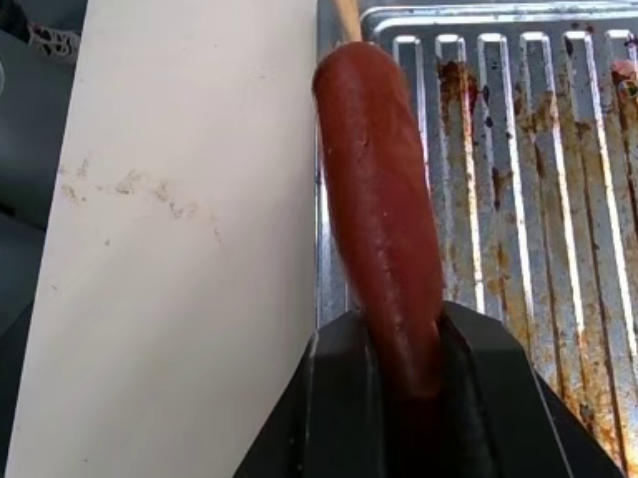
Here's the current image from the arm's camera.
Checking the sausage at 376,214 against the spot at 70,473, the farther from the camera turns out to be the spot at 70,473.
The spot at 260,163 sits 195 millimetres from the camera.
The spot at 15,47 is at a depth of 408 millimetres.
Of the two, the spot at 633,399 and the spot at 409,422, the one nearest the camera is the spot at 409,422.
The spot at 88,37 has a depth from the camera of 217 millimetres.
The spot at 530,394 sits 67 millimetres from the camera.
